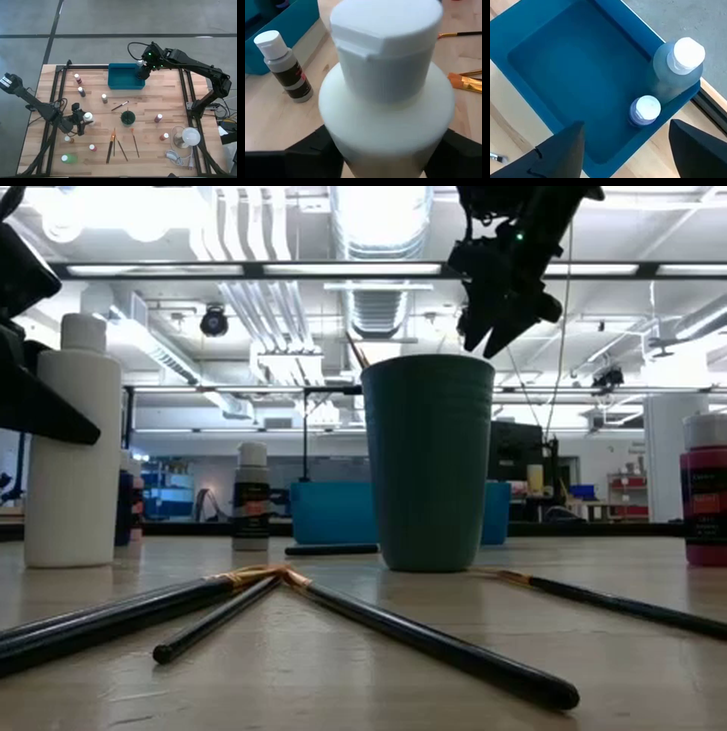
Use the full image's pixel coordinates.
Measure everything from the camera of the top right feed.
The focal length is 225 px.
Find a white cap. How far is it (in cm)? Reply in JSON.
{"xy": [645, 111], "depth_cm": 24.1}
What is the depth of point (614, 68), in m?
0.356
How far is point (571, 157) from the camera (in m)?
0.082
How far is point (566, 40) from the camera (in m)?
0.365
